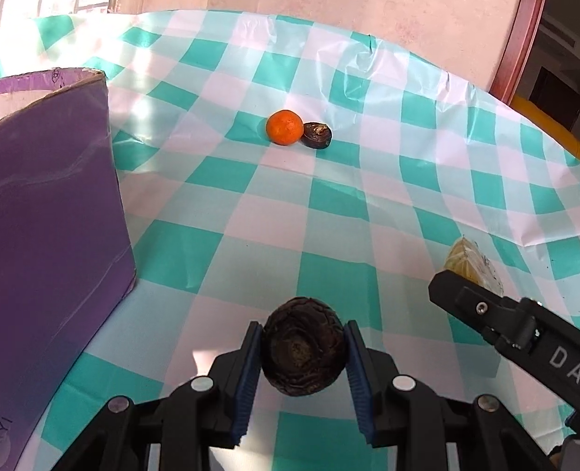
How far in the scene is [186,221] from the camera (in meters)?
0.20

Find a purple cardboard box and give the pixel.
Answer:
(27, 252)

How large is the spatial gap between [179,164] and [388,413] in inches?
10.74

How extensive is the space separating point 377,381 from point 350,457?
66mm

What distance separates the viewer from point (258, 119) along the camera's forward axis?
0.36 meters

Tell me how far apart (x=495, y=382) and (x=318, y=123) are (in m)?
0.35

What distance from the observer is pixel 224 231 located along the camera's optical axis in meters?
0.20

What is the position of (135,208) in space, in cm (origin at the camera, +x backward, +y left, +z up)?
(-20.5, 12.3, 2.3)

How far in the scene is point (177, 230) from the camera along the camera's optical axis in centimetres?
19.6

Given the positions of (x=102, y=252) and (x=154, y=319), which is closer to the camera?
(x=102, y=252)

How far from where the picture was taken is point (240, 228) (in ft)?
0.69

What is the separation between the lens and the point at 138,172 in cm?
24.5

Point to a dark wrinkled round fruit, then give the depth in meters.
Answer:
(304, 352), 0.100 meters

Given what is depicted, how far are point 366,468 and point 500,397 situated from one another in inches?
4.40

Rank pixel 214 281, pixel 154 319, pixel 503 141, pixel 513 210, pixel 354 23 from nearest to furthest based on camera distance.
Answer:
pixel 154 319 < pixel 214 281 < pixel 513 210 < pixel 503 141 < pixel 354 23

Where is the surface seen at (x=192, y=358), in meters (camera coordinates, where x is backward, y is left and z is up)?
(-0.128, 0.050, -0.060)

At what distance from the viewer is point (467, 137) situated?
14.43 inches

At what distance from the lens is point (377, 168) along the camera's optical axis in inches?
13.64
